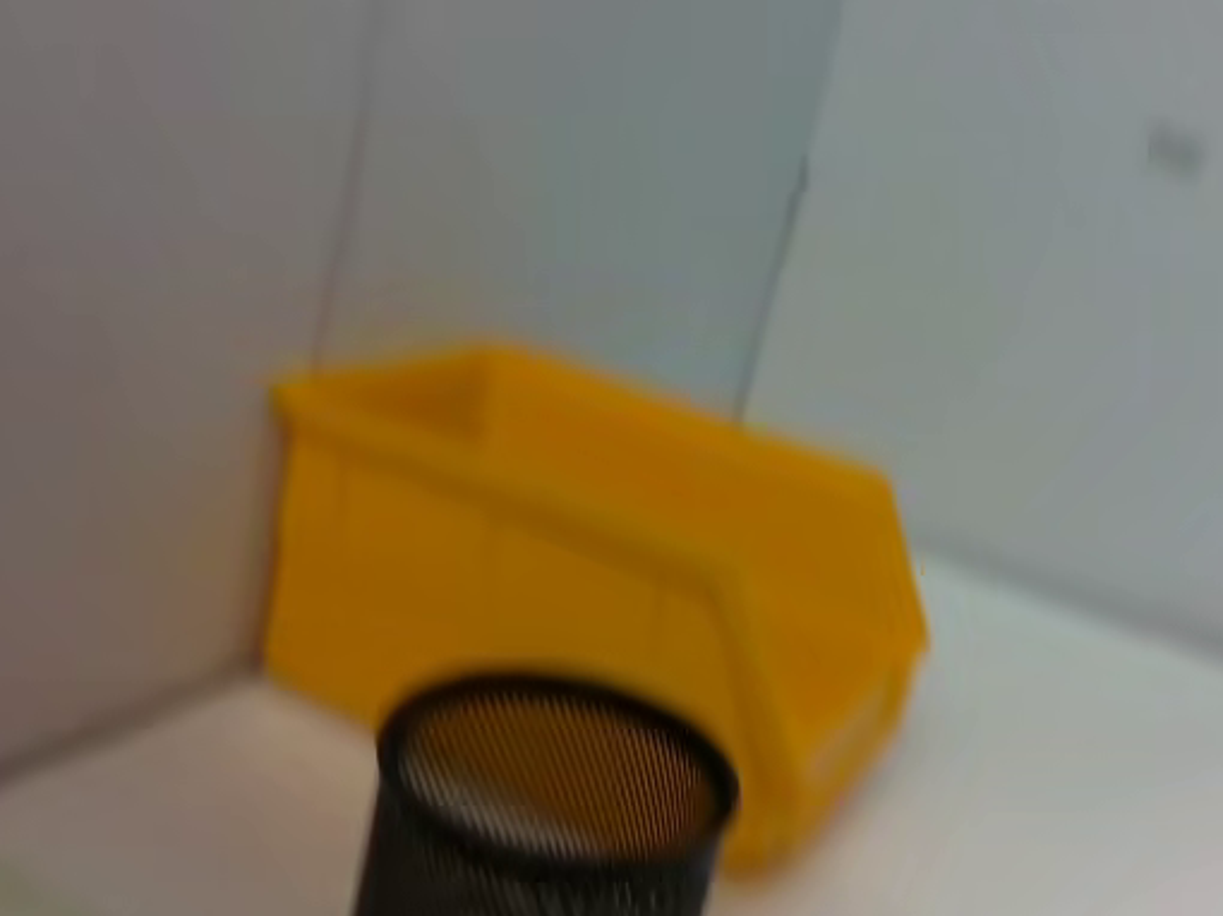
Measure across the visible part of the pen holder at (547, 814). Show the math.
True size ≈ 7.8 cm
Opposite edges: (372, 816), (732, 816)
Size in the image = 732 - 372 = 360 px
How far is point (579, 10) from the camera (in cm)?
59.5
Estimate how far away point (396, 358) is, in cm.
55.6
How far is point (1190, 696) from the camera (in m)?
0.719
